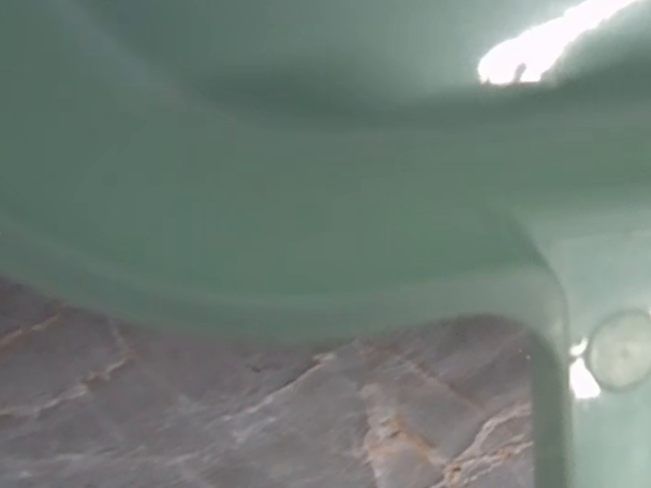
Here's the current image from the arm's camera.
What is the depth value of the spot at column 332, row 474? It's roughly 14.0 centimeters from the lens.
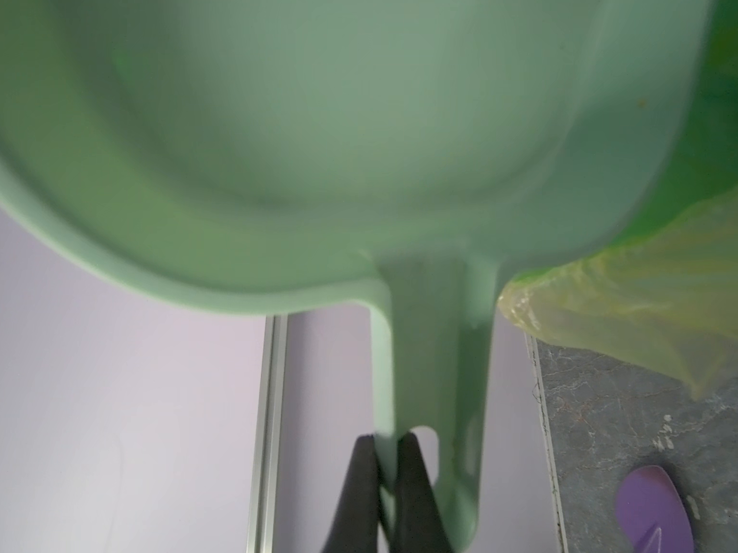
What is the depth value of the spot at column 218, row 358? It's roughly 46.6 centimeters from the lens.
